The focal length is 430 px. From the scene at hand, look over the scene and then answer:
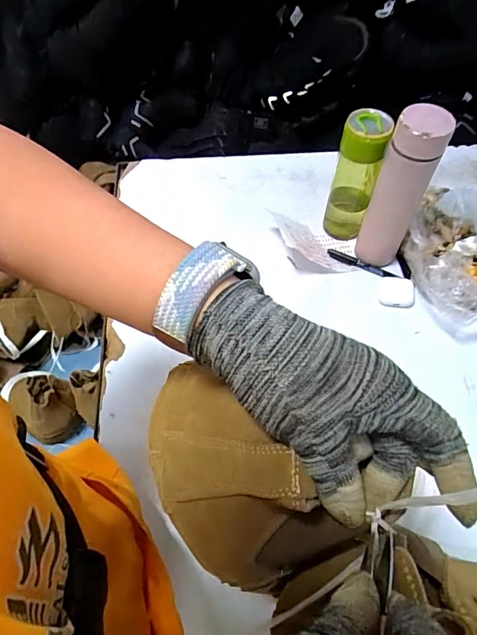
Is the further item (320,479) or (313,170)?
(313,170)

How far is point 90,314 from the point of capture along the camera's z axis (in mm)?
1488

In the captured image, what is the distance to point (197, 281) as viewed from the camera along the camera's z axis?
0.222m

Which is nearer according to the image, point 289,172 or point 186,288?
point 186,288

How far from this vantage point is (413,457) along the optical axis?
0.739 feet

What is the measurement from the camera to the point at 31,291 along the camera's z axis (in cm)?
146.7

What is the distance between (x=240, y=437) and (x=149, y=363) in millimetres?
376

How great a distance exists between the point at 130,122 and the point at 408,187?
122.0 centimetres

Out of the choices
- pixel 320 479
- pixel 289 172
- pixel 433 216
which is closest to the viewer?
pixel 320 479

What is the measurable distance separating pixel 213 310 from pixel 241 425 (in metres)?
0.071

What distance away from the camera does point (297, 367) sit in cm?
20.3

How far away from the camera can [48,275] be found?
256 mm

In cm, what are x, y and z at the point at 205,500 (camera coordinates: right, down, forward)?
(-2.0, 11.2, 25.9)

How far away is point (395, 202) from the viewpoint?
612 millimetres

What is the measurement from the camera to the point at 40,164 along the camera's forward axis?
0.263m

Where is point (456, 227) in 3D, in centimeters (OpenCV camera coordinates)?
(34.3, -14.0, 68.6)

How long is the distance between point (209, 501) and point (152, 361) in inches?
13.99

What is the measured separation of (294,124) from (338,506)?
57.28 inches

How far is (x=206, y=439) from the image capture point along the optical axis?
26.3 cm

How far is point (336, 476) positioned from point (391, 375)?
0.186 ft

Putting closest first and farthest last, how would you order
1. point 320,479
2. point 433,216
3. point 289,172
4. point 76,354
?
point 320,479, point 433,216, point 289,172, point 76,354

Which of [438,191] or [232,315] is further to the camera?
[438,191]

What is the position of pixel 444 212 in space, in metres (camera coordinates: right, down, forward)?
(0.325, -0.164, 0.690)
